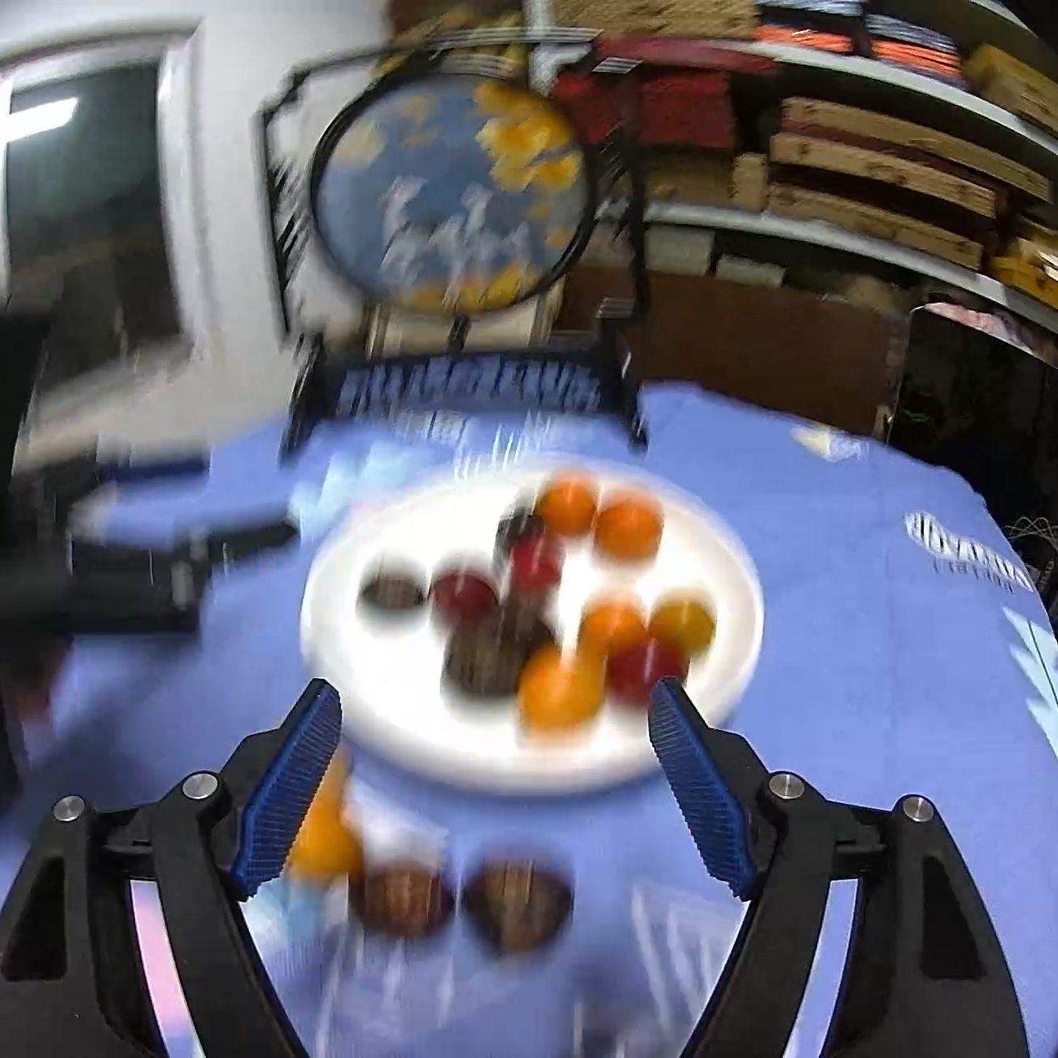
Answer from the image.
From the viewpoint of this photo, the white plate seen at [386, 670] is 25.5cm away.
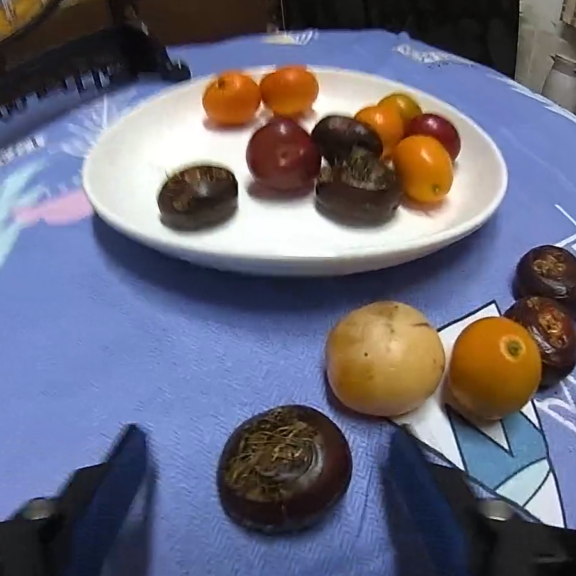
From the viewpoint of this photo, the pale yellow fruit seen at [384, 352] is 11.8cm away.
